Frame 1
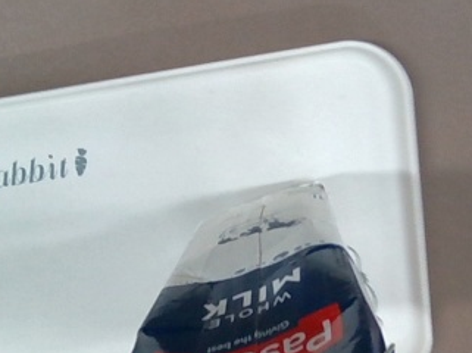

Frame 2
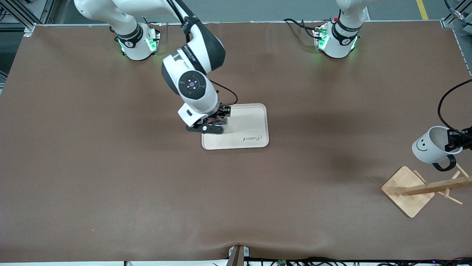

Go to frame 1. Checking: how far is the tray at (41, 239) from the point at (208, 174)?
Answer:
11.2 centimeters
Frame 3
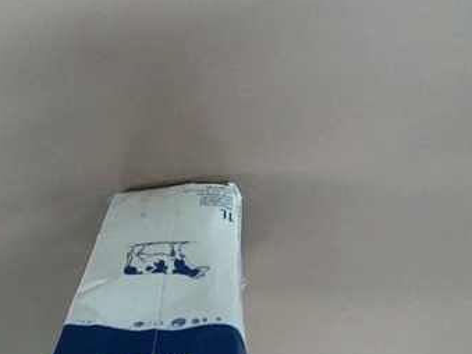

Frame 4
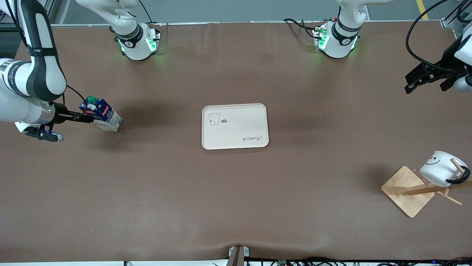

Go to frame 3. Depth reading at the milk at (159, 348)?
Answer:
17.2 centimeters
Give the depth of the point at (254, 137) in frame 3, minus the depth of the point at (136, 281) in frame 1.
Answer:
-6.0 centimeters
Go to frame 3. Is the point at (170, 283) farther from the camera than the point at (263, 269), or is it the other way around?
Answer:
the point at (263, 269)
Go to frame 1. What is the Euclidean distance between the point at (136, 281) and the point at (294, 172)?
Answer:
12.2 centimeters
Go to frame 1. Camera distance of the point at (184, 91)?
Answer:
32.3 centimeters
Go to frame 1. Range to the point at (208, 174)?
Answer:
33.5 centimeters
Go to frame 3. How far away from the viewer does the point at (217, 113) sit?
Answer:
29.4 centimeters
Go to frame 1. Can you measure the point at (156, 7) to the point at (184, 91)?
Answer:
4.6 centimeters
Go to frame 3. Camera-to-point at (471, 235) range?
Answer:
33.1 centimeters
